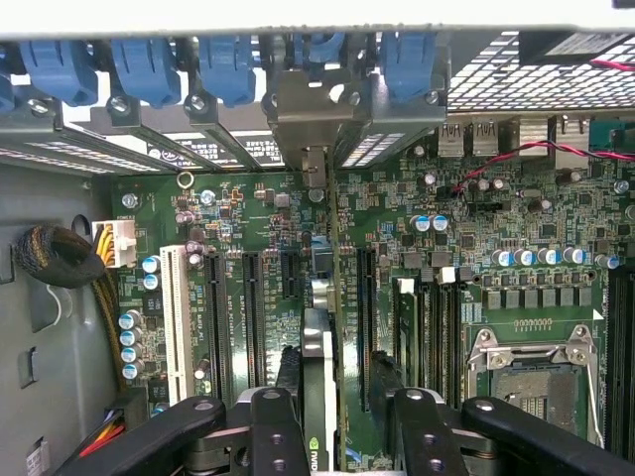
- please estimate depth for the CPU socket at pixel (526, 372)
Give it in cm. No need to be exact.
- 22 cm.
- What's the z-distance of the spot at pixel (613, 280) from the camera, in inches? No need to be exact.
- 9 in.
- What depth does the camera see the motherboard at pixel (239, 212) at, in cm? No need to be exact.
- 21 cm.
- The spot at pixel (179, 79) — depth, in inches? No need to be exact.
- 4 in.
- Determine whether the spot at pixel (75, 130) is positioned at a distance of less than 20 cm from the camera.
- Yes.
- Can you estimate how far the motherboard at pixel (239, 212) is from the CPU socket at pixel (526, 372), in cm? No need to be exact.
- 18 cm.
